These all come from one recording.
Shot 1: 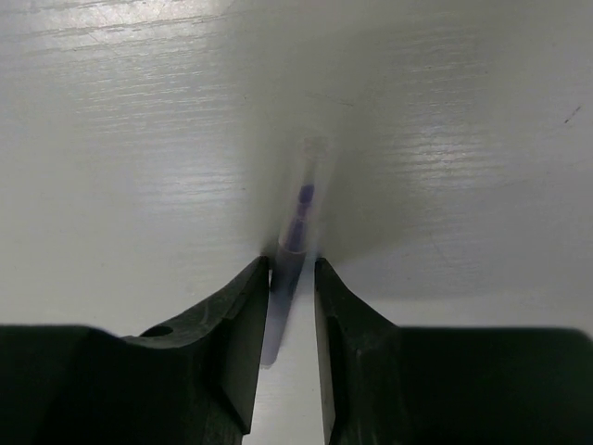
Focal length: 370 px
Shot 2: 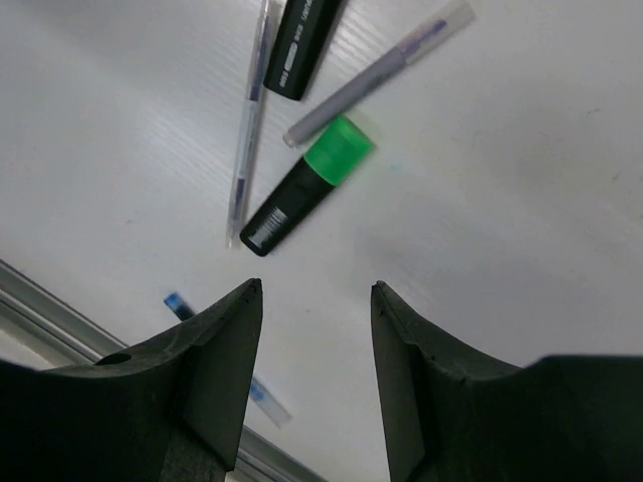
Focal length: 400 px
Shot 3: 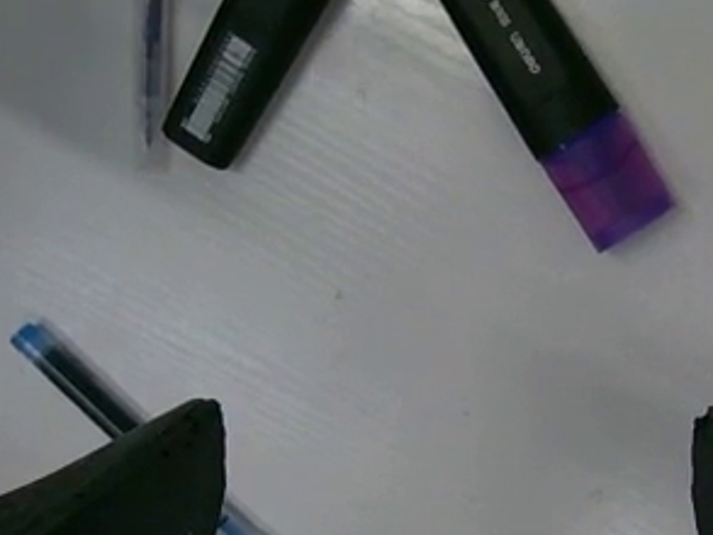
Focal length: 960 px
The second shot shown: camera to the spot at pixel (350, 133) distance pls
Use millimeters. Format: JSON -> {"answer_mm": 219}
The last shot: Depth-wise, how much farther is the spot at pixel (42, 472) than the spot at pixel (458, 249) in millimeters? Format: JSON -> {"answer_mm": 55}
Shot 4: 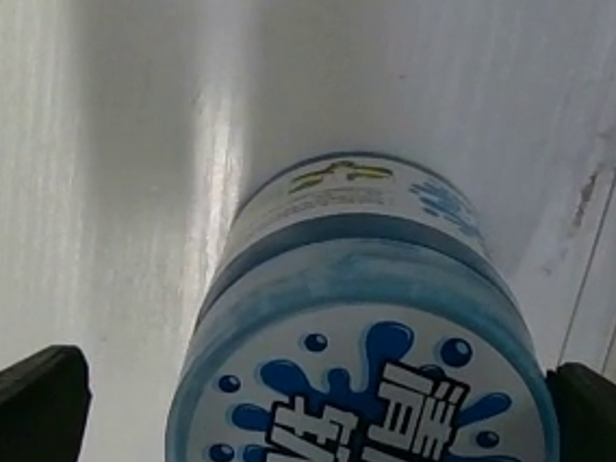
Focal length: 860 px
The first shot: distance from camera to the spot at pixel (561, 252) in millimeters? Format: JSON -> {"answer_mm": 142}
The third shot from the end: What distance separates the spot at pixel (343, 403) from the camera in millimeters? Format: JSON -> {"answer_mm": 311}
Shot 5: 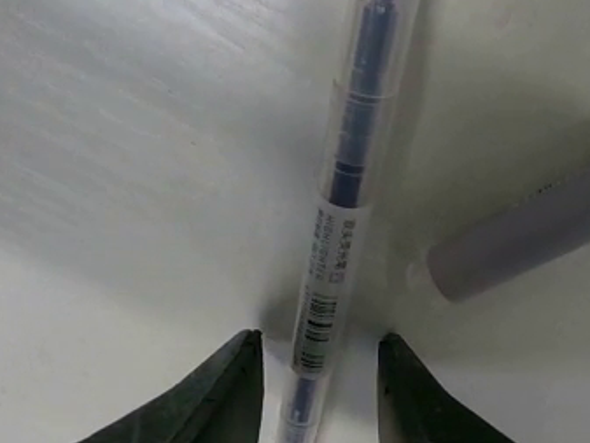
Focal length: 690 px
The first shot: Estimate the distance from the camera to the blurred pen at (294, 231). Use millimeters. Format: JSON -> {"answer_mm": 137}
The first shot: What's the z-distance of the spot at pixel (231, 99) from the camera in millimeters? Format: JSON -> {"answer_mm": 108}
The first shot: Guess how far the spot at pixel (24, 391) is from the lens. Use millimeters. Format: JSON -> {"answer_mm": 31}
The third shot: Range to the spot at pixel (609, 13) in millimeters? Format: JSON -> {"answer_mm": 265}
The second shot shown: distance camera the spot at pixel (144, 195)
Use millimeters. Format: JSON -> {"answer_mm": 275}
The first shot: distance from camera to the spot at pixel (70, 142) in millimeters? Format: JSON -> {"answer_mm": 117}
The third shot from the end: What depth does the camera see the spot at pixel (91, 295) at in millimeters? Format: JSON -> {"answer_mm": 326}
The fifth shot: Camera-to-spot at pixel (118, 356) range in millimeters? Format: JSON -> {"answer_mm": 168}
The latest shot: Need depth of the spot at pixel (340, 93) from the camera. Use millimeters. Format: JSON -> {"answer_mm": 108}
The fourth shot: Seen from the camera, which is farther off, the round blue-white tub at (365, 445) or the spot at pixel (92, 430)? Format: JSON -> {"answer": "spot at pixel (92, 430)"}
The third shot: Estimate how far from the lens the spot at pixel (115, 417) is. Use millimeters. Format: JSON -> {"answer_mm": 326}
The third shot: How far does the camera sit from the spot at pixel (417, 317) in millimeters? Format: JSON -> {"answer_mm": 295}
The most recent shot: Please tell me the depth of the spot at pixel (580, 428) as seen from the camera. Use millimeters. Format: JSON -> {"answer_mm": 148}
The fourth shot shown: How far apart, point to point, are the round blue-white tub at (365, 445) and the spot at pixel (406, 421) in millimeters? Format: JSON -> {"answer_mm": 8}
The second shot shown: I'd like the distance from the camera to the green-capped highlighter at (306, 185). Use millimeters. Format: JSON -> {"answer_mm": 234}
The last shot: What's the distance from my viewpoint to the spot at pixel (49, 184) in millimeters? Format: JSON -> {"answer_mm": 135}
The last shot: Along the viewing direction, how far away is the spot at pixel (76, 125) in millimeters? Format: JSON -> {"answer_mm": 124}
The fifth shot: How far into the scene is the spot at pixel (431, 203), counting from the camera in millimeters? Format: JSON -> {"answer_mm": 117}
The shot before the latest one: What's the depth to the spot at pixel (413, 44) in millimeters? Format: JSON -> {"answer_mm": 180}
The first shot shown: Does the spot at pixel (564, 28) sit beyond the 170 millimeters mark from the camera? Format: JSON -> {"answer": false}
